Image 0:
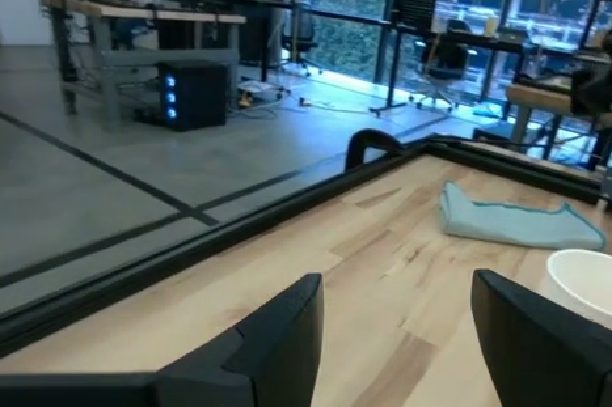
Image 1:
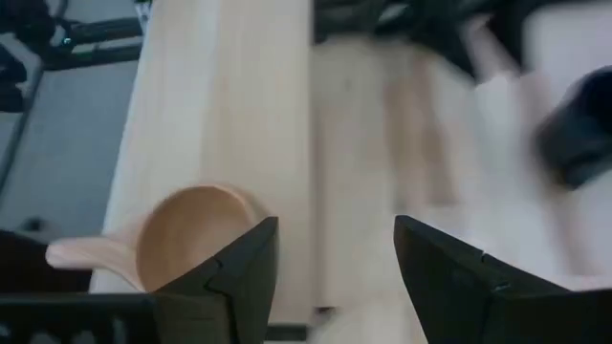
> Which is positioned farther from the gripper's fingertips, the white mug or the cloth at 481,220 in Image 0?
The cloth
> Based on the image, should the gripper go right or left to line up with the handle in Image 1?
Left
